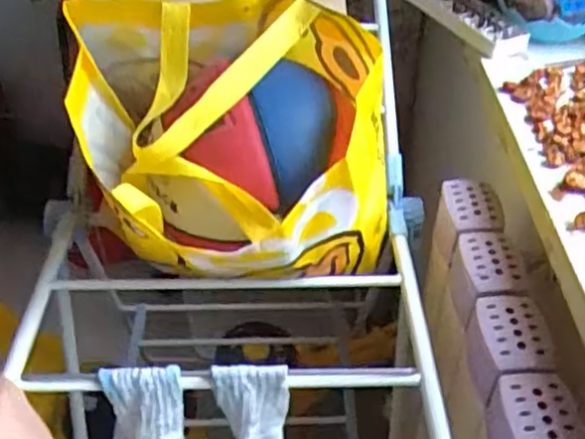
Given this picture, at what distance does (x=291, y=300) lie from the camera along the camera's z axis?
3.419 feet

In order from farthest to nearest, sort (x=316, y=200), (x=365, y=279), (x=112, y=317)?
1. (x=112, y=317)
2. (x=365, y=279)
3. (x=316, y=200)

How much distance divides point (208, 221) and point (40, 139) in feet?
3.31

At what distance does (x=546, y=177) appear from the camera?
590 millimetres

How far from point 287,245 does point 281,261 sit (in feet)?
0.08

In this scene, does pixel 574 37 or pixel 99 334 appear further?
pixel 99 334

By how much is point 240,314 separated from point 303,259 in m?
0.48

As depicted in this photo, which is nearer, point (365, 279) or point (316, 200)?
point (316, 200)

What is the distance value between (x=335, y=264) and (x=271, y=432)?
16.5 centimetres

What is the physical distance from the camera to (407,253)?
688 millimetres

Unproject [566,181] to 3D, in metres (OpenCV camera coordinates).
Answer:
(0.242, -0.034, 0.582)

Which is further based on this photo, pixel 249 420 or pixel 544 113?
pixel 544 113

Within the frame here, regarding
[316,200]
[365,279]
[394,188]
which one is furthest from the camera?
[394,188]

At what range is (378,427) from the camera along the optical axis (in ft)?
3.87

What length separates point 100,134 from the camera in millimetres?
623

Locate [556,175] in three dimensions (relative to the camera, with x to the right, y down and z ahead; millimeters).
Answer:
(237, -40, 593)

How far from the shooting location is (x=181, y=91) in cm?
58.0

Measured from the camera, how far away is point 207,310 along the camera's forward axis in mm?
1041

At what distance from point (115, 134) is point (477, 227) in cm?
35.9

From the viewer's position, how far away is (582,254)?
524 millimetres

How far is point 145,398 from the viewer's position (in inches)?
21.64

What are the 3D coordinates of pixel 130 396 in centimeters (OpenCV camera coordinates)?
(-13.4, 14.7, 55.0)

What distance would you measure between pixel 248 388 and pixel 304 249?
0.413 ft
